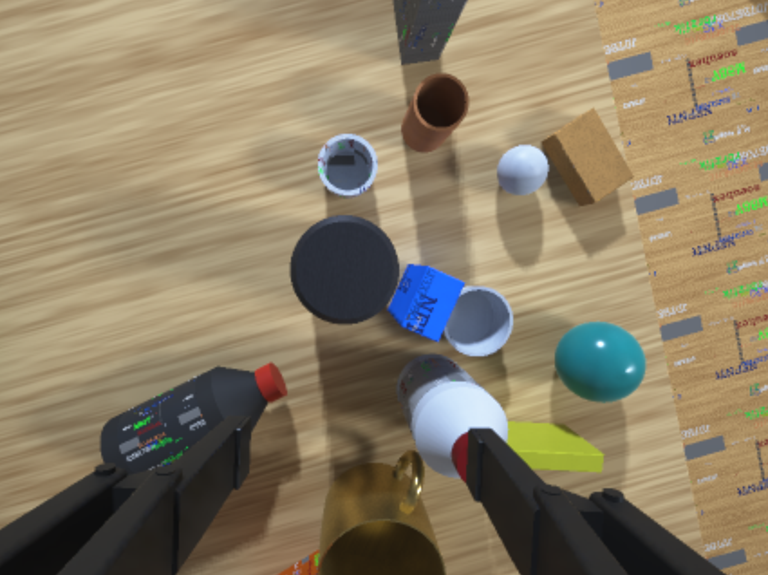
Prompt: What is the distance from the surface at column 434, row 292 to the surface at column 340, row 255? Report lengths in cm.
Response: 7

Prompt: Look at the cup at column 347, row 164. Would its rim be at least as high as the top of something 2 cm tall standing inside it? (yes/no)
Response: Yes.

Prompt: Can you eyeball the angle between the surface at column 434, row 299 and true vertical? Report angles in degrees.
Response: 90

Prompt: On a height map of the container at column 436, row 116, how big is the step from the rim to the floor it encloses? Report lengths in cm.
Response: 6

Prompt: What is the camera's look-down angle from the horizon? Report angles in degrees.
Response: 83

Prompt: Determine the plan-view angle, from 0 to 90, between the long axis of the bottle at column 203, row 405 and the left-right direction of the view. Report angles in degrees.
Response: 26

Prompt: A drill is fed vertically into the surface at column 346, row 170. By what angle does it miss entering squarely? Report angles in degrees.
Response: 0

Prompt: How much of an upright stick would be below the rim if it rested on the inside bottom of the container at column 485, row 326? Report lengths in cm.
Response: 3

